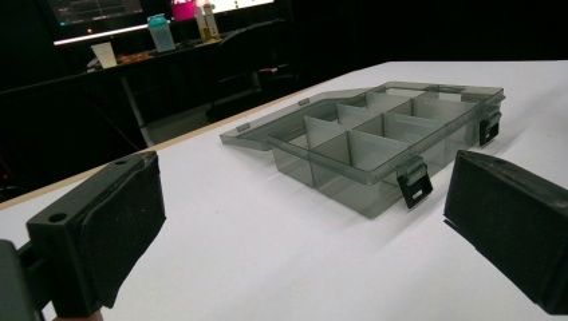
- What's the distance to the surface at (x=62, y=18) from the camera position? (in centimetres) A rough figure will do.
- Roughly 129 cm
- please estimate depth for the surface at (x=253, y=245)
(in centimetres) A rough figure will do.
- Roughly 22 cm
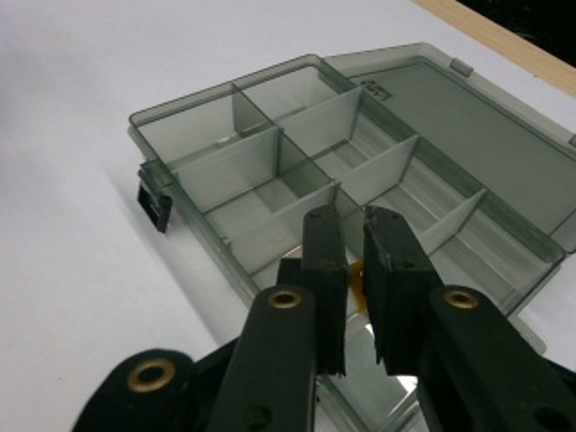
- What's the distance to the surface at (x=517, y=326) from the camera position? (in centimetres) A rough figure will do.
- Roughly 20 cm
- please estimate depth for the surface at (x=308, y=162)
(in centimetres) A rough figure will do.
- Roughly 20 cm
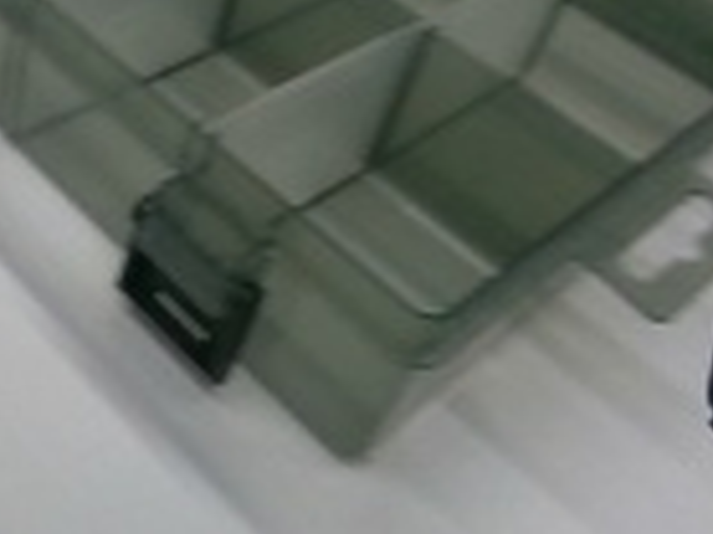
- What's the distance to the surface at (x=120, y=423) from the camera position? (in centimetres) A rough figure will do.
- Roughly 19 cm
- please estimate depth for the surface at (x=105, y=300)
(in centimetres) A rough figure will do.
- Roughly 21 cm
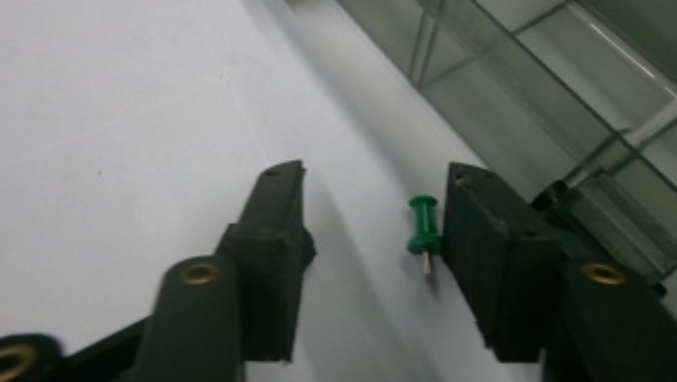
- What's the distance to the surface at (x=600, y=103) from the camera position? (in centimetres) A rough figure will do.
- Roughly 13 cm
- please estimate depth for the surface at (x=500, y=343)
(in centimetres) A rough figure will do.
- Roughly 7 cm
